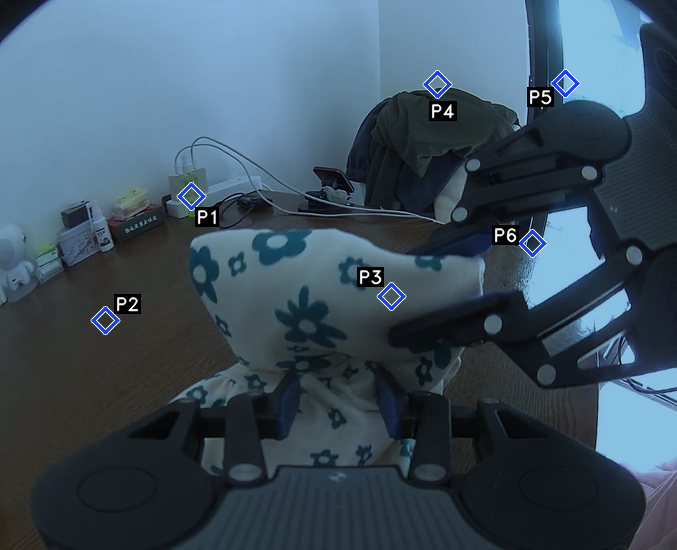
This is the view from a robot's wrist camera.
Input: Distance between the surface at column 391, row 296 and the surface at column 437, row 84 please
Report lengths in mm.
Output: 1216
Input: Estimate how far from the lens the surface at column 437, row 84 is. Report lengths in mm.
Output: 928
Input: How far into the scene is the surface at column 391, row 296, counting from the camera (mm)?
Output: 113
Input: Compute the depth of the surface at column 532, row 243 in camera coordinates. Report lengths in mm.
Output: 1051
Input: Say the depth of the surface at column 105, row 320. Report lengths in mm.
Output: 278
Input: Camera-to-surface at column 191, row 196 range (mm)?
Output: 527
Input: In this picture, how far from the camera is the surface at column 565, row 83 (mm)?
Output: 691
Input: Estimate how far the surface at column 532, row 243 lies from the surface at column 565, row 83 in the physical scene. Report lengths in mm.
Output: 668
